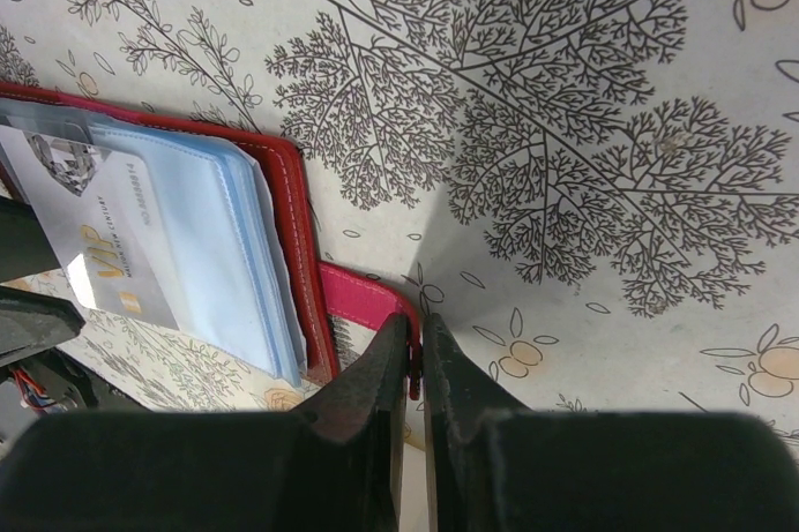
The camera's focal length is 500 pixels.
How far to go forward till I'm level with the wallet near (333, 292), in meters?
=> around 0.014 m
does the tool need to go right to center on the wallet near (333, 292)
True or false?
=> false
